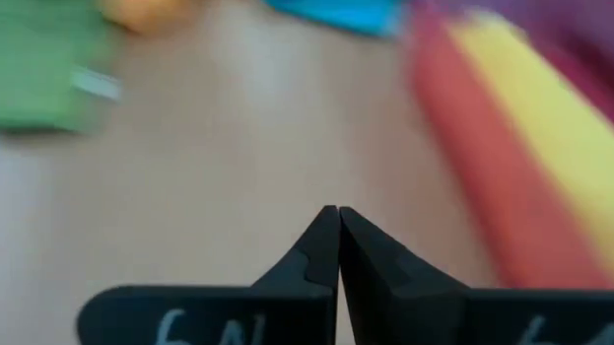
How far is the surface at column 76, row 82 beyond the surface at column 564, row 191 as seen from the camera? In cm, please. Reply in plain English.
10.3 cm behind.
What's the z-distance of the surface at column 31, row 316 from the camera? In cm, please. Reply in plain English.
It's 15.2 cm away.
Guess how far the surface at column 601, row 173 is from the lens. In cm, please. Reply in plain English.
Close to 14.5 cm.
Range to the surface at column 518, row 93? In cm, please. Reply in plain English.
Looks like 17.9 cm.
